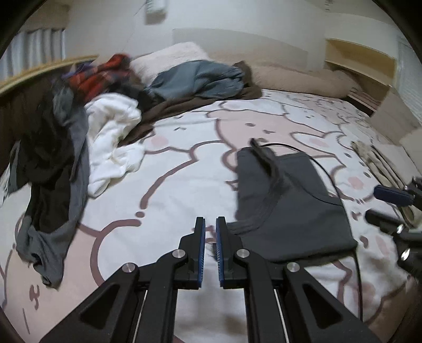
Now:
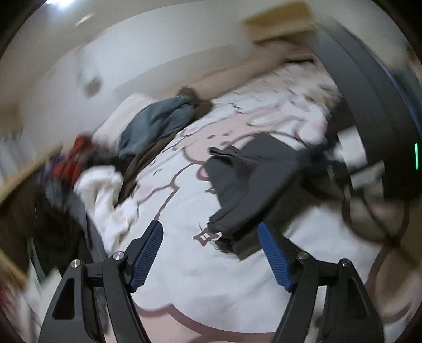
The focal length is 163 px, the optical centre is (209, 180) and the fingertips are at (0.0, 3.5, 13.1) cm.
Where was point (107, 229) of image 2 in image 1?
[100, 166]
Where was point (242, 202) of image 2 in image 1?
[264, 226]
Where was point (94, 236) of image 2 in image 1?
[83, 167]
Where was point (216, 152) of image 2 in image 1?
[257, 148]
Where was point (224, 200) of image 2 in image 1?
[245, 209]
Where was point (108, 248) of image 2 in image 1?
[93, 188]
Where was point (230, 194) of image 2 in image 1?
[254, 205]
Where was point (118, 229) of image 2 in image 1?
[112, 171]
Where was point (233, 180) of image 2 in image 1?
[264, 193]
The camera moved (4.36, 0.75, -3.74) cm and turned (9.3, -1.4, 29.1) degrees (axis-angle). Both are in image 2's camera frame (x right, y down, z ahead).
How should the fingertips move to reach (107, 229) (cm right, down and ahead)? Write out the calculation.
Same point in image 1: (100, 166)
Lens distortion: too large to triangulate
Depth ≈ 26.9 cm
Right of the camera ≈ -20.5 cm
Down from the camera ≈ 9.8 cm
From the fingertips = (right, down, depth) - fingertips = (-20.5, 9.8, 26.9) - (0.0, 3.5, 13.1) = (-20.5, 6.3, 13.8) cm
Is that point where the fingertips would close? no
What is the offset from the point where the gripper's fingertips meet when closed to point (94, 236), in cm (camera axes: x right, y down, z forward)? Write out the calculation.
Same point in image 1: (83, 167)
Lens distortion: too large to triangulate
Depth ≈ 24.2 cm
Right of the camera ≈ -22.2 cm
Down from the camera ≈ 10.7 cm
From the fingertips = (right, down, depth) - fingertips = (-22.2, 10.7, 24.2) - (0.0, 3.5, 13.1) = (-22.2, 7.2, 11.1) cm
Is that point where the fingertips would close? no
